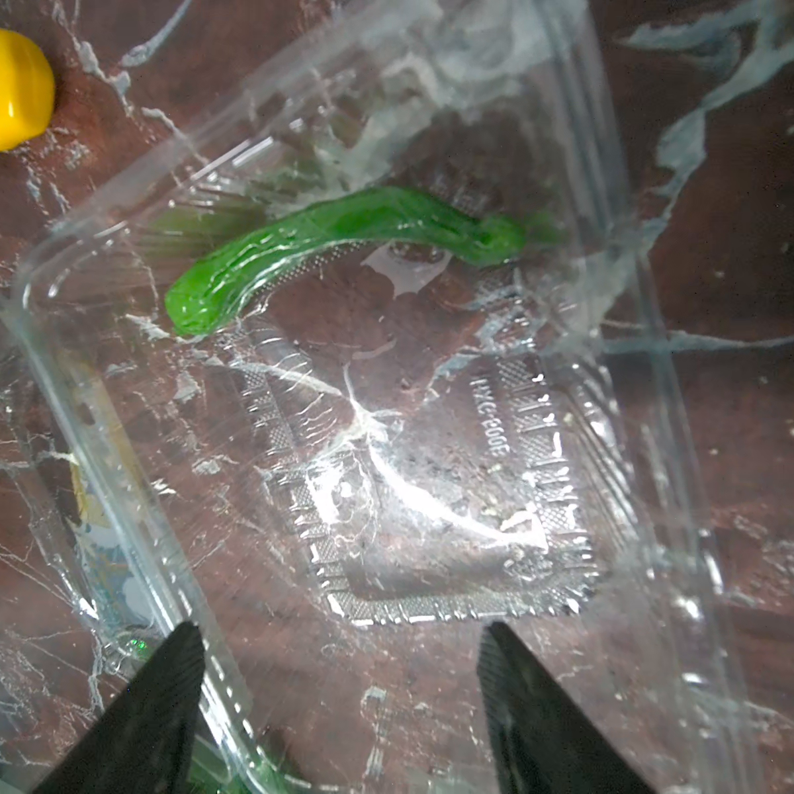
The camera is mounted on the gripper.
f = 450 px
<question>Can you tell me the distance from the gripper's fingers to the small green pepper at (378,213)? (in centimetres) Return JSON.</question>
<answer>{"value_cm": 10.2}</answer>
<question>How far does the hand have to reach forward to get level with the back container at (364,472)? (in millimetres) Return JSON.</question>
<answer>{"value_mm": 67}</answer>
